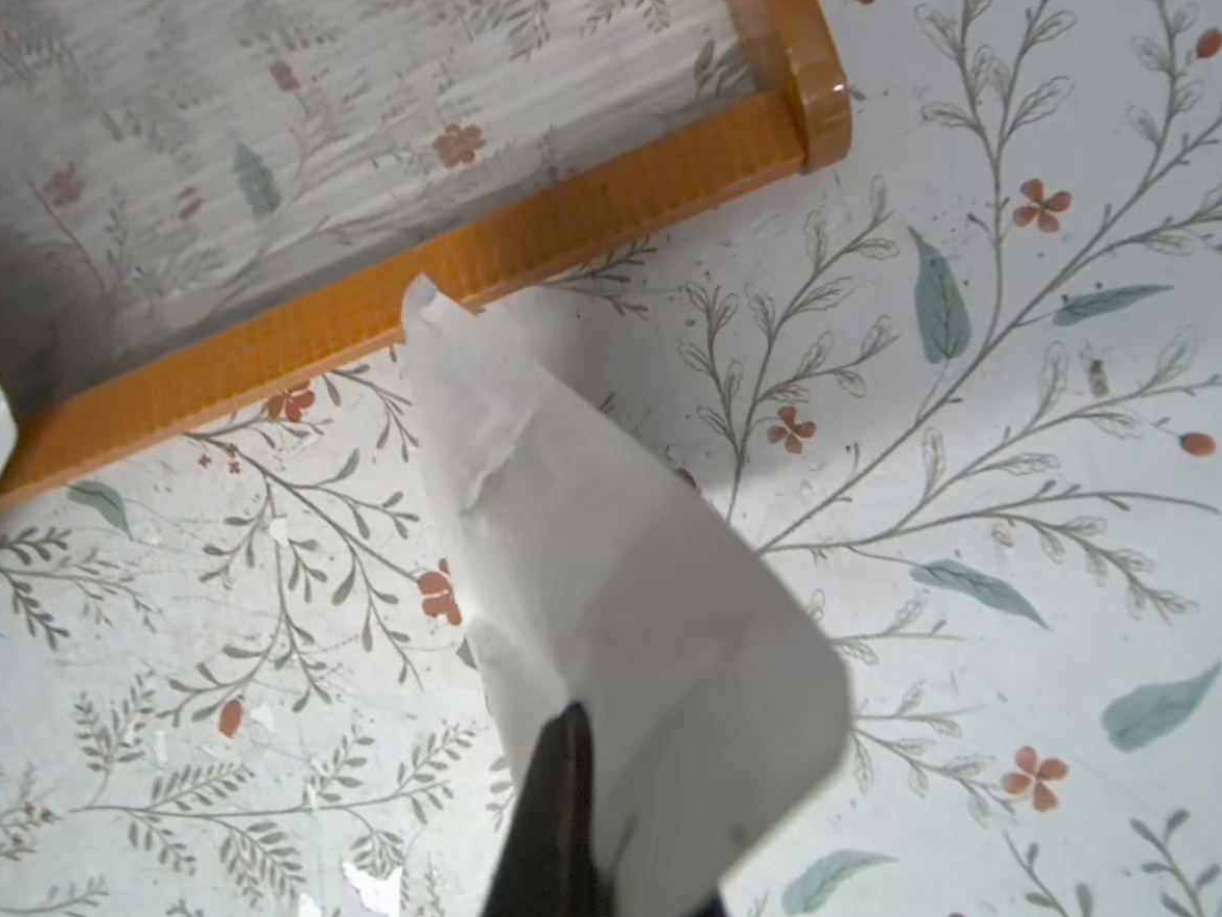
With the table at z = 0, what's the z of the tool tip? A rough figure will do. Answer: 0.11 metres
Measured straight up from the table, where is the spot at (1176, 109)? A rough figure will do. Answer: 0.00 metres
